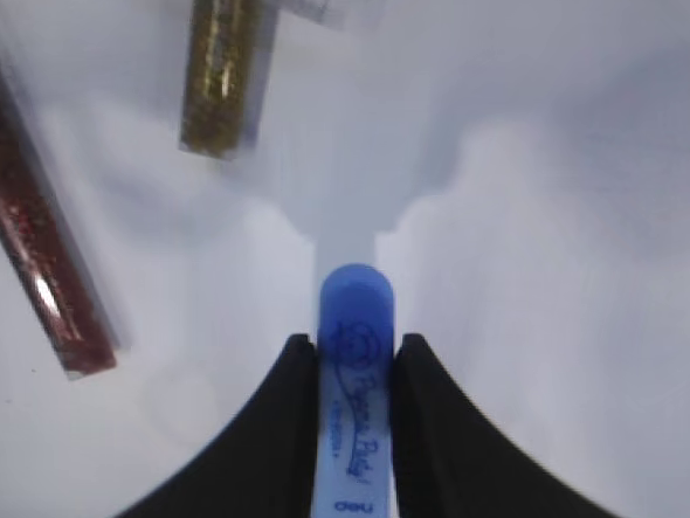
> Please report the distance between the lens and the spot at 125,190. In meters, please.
0.159 meters, roughly.
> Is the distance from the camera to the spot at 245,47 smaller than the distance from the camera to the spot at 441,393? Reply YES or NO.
NO
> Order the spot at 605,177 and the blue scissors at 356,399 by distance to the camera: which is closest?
Going with the blue scissors at 356,399.
